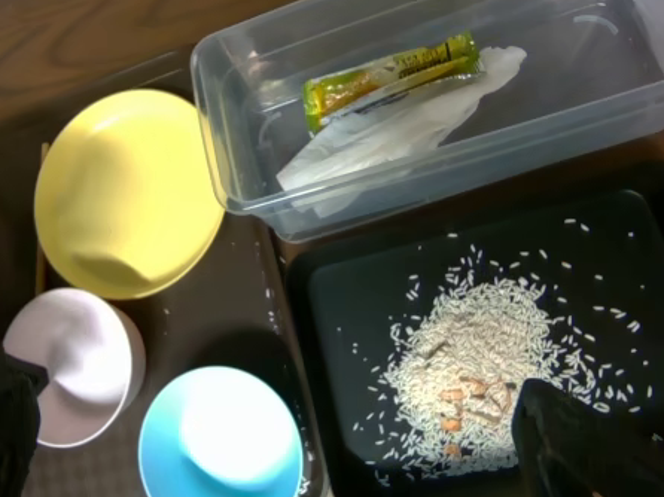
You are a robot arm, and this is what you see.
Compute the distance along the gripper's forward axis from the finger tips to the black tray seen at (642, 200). 0.247 m.
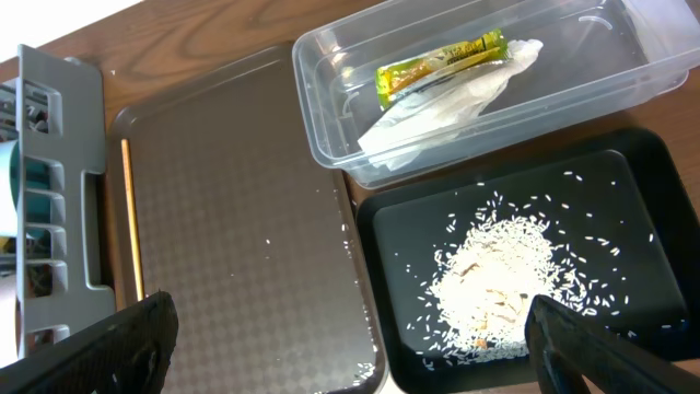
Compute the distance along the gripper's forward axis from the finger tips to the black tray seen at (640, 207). 0.217 m.
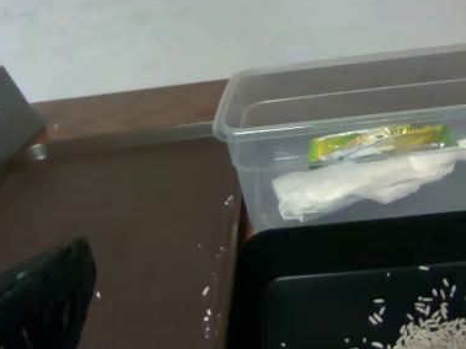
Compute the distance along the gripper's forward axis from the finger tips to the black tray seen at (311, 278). 0.144 m.
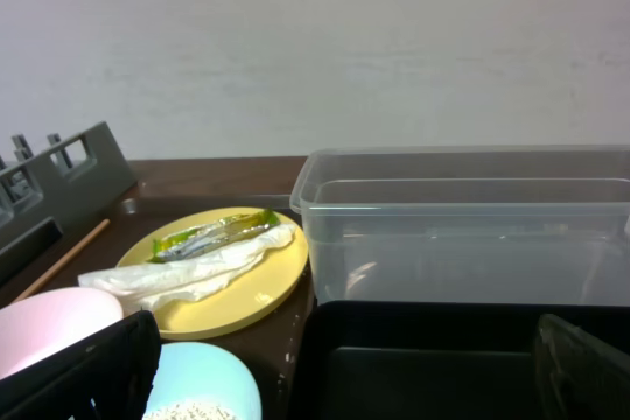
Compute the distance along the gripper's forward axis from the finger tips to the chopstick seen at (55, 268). 0.256 m.
